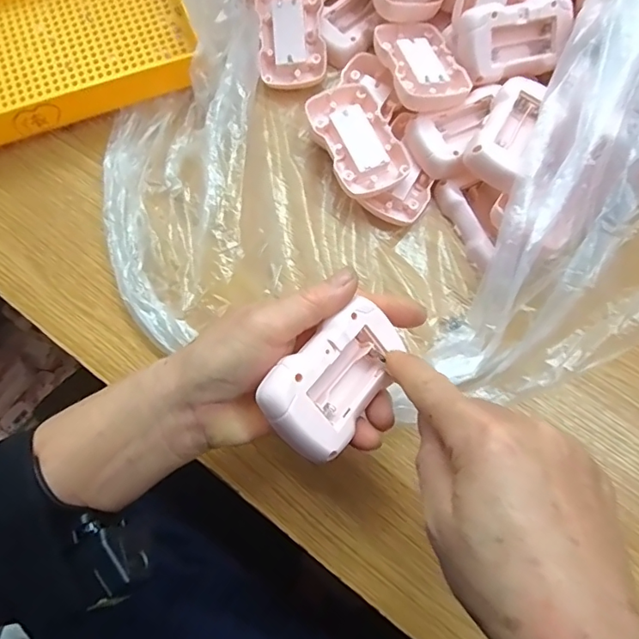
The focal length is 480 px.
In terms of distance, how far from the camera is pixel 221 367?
0.785ft

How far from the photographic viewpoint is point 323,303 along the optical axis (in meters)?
0.254

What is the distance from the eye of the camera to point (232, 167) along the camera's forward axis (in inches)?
12.62

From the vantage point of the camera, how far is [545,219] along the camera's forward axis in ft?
1.019

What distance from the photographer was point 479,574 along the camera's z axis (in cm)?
17.0

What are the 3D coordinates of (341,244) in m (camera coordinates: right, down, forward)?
(0.017, -0.057, 0.366)

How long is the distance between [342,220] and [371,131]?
2.74 inches

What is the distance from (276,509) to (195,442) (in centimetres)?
9.5

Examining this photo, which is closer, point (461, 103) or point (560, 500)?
point (560, 500)

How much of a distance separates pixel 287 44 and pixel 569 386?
346 mm

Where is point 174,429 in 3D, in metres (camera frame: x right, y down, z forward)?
(-0.076, 0.057, 0.253)

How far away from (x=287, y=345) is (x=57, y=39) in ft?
1.155

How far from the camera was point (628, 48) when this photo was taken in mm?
307

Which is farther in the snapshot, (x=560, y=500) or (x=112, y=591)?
(x=112, y=591)

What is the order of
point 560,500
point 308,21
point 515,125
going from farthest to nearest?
point 308,21 > point 515,125 > point 560,500

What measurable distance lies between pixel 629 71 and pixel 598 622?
318 millimetres

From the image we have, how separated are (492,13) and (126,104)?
0.940 feet

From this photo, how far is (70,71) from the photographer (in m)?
0.388

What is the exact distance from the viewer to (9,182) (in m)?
0.376

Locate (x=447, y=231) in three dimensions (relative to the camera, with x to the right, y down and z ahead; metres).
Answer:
(0.098, -0.068, 0.369)

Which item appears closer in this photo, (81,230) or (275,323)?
(275,323)

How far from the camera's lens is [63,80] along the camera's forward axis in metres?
0.387

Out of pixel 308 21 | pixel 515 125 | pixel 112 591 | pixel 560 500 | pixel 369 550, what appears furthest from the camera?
pixel 308 21
